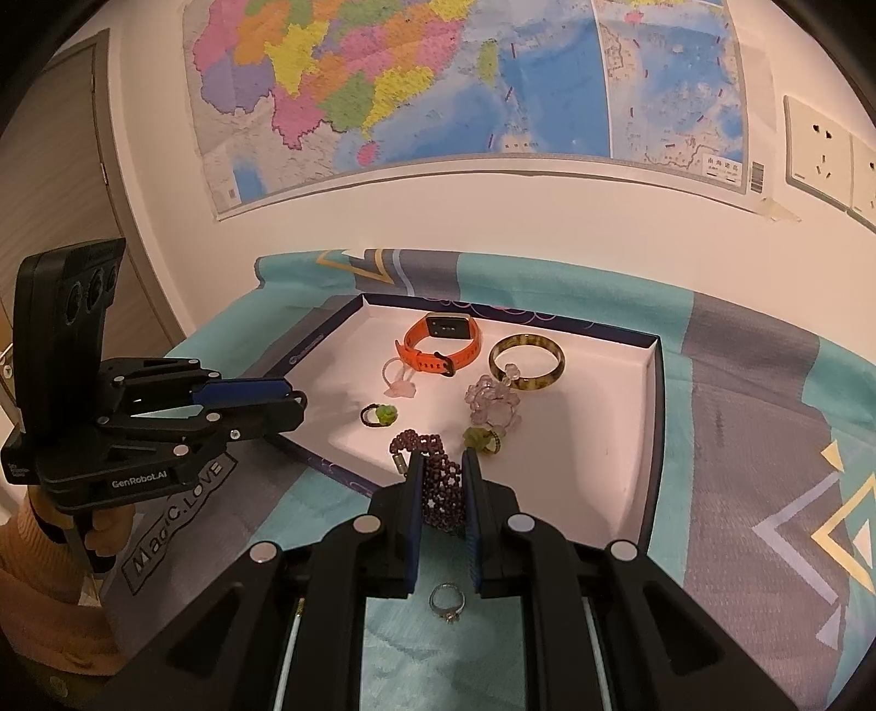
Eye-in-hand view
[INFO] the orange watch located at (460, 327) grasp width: 7.0 centimetres
